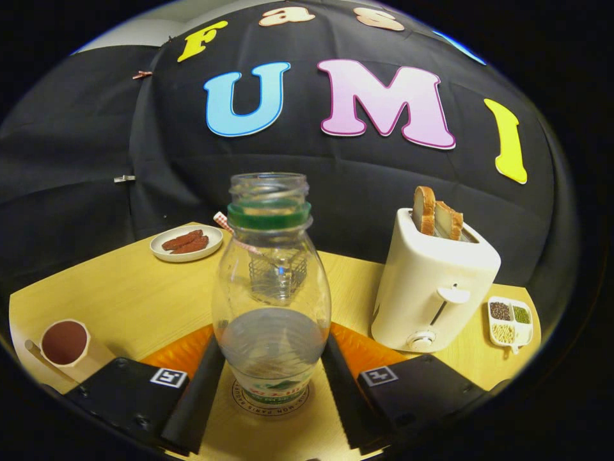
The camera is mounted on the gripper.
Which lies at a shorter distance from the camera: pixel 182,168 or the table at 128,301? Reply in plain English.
The table at 128,301 is closest.
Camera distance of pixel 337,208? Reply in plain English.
It's about 518mm away.
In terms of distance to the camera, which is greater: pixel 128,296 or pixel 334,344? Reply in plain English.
Pixel 128,296, by depth.
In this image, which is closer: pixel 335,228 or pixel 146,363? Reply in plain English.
It looks like pixel 146,363 is nearer.
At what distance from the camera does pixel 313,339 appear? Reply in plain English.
It's about 89mm away.
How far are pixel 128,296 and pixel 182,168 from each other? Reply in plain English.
593mm or so.
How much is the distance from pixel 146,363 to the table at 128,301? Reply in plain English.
Close to 299mm.
